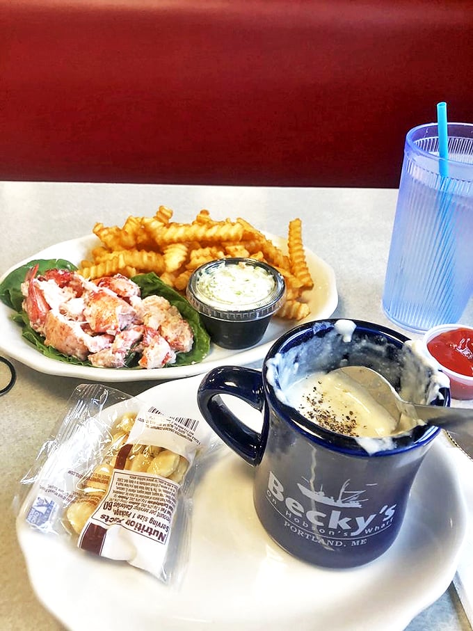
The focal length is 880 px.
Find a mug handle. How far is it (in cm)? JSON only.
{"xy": [227, 417], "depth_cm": 43.0}
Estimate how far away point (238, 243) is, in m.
0.627
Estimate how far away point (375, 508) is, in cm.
38.7
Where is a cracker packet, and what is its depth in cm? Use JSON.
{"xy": [118, 480], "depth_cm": 42.6}
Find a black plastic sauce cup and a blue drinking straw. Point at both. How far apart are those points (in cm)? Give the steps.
Black plastic sauce cup: pixel (233, 314), depth ≈ 55.7 cm
Blue drinking straw: pixel (442, 138), depth ≈ 54.1 cm
Gap in the image plane ≈ 16.7 cm
Depth gap = 55.7 − 54.1 = 1.6 cm
Total distance = √(gap in the image plane² + depth gap²) = √(16.7² + 1.6²) = 16.8 cm
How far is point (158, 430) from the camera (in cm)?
44.8
